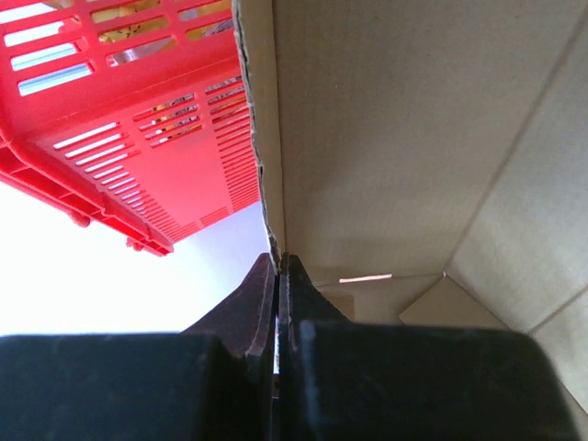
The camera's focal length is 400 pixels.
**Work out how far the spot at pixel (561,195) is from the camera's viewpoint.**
Its depth is about 16.8 cm.

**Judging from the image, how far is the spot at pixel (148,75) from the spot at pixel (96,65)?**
Roughly 2.9 cm.

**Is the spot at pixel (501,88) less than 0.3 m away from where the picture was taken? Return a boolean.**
true

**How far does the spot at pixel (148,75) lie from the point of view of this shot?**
22.7 cm from the camera.

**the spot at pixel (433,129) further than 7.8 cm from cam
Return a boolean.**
true

